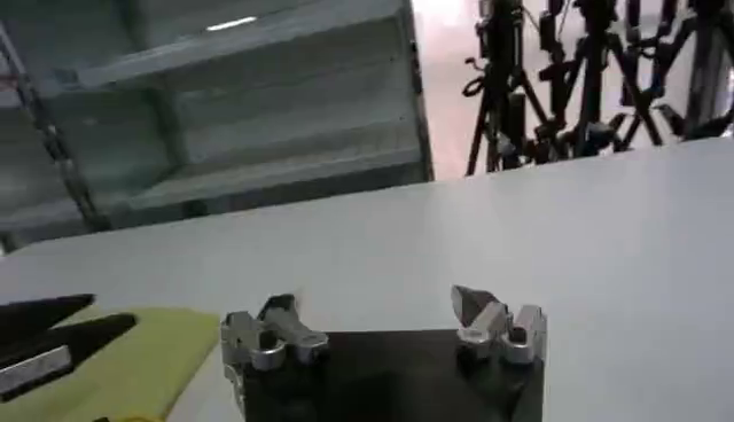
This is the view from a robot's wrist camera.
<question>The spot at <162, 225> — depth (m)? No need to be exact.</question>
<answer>0.67</answer>
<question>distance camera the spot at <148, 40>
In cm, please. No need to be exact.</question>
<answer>133</answer>
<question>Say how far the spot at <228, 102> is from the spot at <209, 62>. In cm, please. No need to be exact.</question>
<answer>14</answer>
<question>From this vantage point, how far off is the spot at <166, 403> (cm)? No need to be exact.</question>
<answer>27</answer>
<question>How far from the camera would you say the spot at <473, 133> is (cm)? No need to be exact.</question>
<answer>138</answer>
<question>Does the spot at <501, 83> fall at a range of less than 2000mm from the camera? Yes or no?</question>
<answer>yes</answer>
